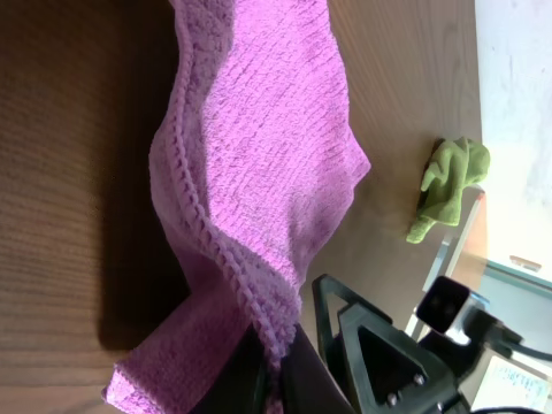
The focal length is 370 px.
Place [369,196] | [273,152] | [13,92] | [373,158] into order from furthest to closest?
[369,196], [373,158], [273,152], [13,92]

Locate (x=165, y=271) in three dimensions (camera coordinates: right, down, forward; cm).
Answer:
(-6.6, 3.9, 22.1)

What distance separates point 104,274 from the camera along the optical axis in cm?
18.8

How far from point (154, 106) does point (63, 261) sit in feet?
0.275

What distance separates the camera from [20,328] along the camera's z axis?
0.534ft

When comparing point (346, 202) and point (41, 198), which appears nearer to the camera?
point (41, 198)

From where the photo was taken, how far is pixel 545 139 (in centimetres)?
81.8

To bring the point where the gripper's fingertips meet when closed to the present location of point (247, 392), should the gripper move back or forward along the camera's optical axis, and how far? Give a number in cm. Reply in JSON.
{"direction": "back", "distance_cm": 3.5}

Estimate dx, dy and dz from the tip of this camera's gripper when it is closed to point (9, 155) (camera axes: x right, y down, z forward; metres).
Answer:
(-0.098, -0.053, 0.043)

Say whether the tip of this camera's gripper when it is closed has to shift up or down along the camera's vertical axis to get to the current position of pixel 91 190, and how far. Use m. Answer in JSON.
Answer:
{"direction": "up", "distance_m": 0.042}

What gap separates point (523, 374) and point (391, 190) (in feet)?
11.242

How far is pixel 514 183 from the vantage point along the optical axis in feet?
3.621

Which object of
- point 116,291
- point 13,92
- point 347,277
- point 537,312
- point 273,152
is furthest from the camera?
point 537,312

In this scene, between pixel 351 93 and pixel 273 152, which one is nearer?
pixel 273 152

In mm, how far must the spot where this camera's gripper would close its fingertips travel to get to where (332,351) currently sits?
212

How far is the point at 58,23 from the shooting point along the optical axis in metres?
0.137

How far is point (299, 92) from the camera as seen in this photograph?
267mm

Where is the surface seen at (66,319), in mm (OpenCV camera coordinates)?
(-102, 55, 179)

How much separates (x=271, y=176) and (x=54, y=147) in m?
0.151

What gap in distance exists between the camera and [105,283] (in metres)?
0.190

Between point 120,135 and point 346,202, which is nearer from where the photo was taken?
point 120,135

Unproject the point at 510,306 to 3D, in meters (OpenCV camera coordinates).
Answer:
(1.757, 0.747, 2.797)

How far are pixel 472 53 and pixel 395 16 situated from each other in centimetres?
32.0

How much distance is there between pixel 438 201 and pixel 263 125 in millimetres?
427

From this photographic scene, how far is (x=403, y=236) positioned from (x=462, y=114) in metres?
0.255

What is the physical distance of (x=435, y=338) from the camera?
288 mm

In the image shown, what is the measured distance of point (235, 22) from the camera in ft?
0.642
